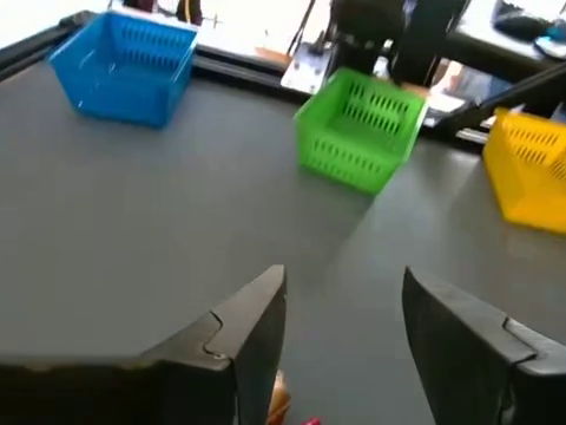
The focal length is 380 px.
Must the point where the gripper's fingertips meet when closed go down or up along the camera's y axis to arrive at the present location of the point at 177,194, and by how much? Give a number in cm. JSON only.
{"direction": "up", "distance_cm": 3.6}

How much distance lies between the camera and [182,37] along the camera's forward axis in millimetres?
466

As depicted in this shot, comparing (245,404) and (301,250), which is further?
(301,250)

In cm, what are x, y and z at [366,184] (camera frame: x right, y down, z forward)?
(8.1, -2.7, 36.7)

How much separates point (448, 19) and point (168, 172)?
0.614 m

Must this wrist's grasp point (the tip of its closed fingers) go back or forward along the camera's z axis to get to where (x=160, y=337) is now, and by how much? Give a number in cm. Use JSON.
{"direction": "forward", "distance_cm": 13.1}

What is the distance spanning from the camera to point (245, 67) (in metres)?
0.520

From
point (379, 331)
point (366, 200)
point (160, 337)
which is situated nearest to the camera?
point (160, 337)

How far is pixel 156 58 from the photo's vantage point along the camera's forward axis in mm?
479

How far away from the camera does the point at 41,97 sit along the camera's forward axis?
403 millimetres

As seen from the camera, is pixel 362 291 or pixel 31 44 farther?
pixel 31 44

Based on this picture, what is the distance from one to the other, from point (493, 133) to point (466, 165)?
49mm

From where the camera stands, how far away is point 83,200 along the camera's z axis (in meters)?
0.312

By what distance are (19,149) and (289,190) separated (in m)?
0.238

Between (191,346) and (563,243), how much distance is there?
1.461 feet

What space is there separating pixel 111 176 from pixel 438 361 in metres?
0.325

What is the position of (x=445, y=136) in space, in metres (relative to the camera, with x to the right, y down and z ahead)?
(0.213, -0.100, 0.491)

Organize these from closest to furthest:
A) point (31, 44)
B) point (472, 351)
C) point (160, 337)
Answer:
point (472, 351) → point (160, 337) → point (31, 44)

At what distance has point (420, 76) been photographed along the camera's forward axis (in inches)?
29.85

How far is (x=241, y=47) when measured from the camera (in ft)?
1.807

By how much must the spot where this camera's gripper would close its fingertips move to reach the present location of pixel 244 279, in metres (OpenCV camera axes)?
(-0.044, 0.029, 0.174)

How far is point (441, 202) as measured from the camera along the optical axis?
1.306ft

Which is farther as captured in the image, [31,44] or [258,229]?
[31,44]

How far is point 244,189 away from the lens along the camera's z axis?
1.167ft

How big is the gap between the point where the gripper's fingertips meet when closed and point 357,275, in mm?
203

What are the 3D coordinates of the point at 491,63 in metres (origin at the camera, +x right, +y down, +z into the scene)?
(0.398, -0.285, 0.707)
